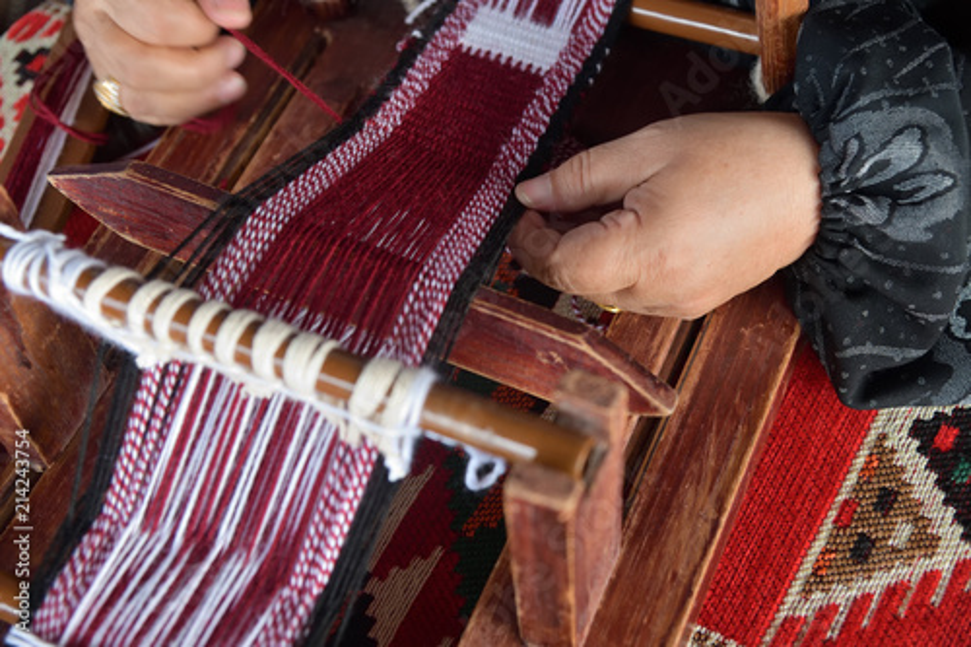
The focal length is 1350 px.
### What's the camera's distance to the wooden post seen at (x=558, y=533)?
43.4 centimeters

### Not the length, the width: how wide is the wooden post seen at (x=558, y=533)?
4.0 centimeters

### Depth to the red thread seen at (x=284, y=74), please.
61.4 centimeters

